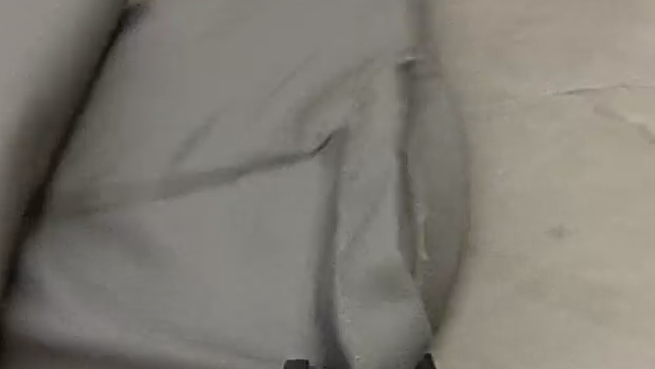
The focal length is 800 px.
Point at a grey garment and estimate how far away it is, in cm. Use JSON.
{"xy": [258, 191], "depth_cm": 20.0}
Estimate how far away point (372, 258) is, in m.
0.176
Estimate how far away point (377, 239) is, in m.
0.180
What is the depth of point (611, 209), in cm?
20.8
